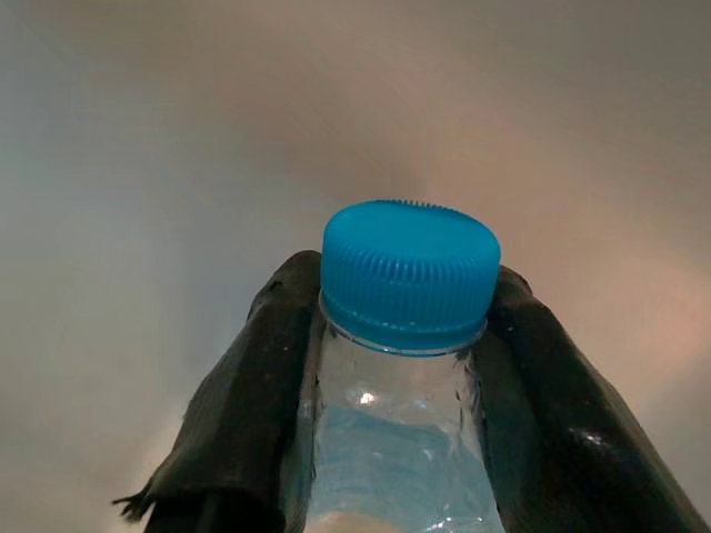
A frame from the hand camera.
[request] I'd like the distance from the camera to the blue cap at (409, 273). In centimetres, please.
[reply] 6.5 centimetres
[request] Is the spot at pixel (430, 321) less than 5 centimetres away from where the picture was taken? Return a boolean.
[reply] False
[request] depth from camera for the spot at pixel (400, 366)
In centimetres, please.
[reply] 7.0 centimetres
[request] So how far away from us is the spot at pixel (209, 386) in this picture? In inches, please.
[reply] 2.5 inches
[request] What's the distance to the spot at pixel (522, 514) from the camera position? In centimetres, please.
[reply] 6.4 centimetres
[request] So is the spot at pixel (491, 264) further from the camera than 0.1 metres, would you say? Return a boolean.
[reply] False
